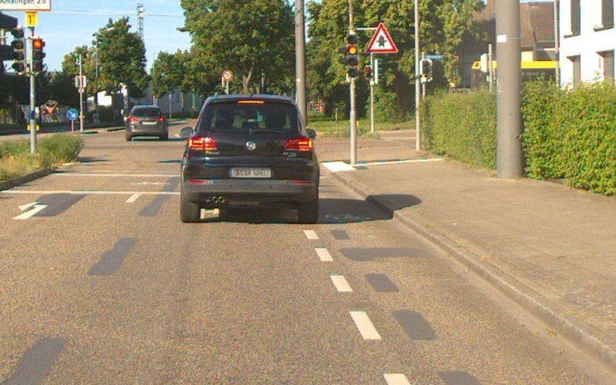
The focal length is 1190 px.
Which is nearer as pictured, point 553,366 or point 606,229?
point 553,366

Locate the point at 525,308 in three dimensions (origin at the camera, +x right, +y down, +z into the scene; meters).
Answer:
(1.69, 0.86, 9.25)

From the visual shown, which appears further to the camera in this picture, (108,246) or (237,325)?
(108,246)

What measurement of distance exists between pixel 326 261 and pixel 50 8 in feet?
66.6

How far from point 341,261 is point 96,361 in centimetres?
495

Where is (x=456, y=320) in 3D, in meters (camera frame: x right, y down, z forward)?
(1.07, 0.88, 8.65)

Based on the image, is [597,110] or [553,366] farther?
[597,110]

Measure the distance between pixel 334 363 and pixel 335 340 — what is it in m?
0.59

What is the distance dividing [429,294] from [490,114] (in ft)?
51.7

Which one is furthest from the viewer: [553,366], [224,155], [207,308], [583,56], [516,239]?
[583,56]

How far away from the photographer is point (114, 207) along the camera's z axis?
18.0 m

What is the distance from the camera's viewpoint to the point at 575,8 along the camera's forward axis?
103 ft

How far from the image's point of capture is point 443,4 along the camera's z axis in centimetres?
6242

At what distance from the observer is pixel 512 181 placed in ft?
70.6

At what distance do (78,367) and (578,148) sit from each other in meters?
13.5

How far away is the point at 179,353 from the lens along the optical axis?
7531mm

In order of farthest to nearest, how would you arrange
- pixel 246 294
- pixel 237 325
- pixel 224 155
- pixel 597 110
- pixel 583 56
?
pixel 583 56
pixel 597 110
pixel 224 155
pixel 246 294
pixel 237 325

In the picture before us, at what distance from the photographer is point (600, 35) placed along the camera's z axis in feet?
94.8

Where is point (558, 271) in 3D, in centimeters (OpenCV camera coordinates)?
(214, 64, 1022)

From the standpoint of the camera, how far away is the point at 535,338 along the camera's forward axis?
819 centimetres

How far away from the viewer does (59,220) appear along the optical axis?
15.9 metres

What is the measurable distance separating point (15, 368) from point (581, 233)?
24.9 feet

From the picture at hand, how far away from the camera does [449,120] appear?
99.1 feet
